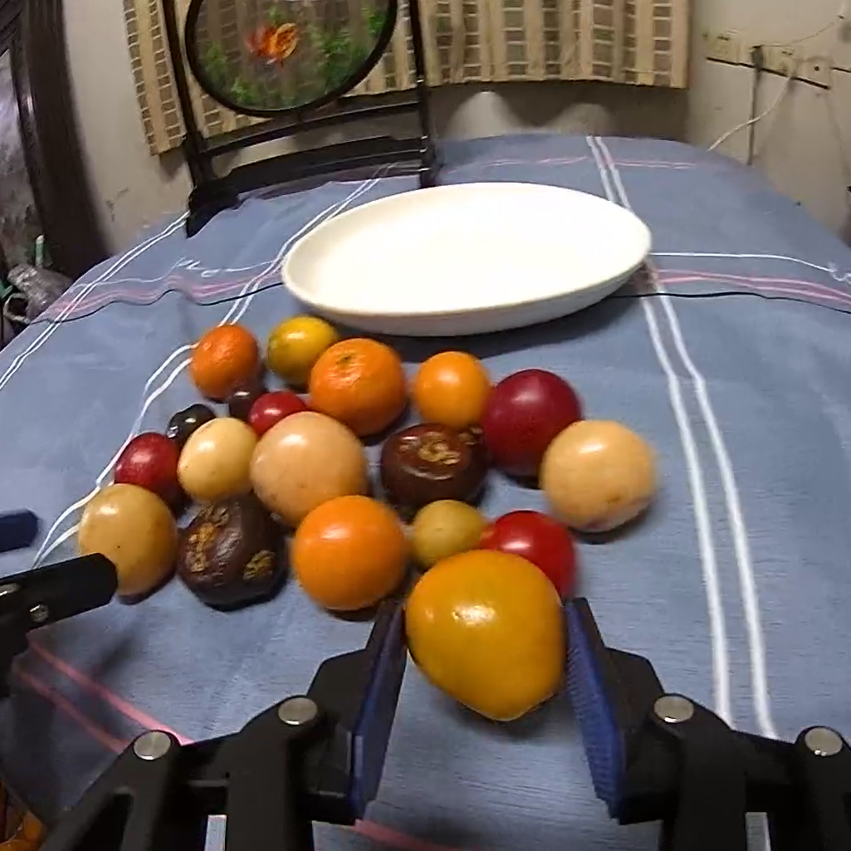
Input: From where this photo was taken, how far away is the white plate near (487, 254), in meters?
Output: 0.355 meters
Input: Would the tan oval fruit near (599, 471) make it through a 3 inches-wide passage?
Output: yes
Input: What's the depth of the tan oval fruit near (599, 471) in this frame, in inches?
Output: 6.6 inches
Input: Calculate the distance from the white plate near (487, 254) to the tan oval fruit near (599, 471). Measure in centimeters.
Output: 25.5 centimeters
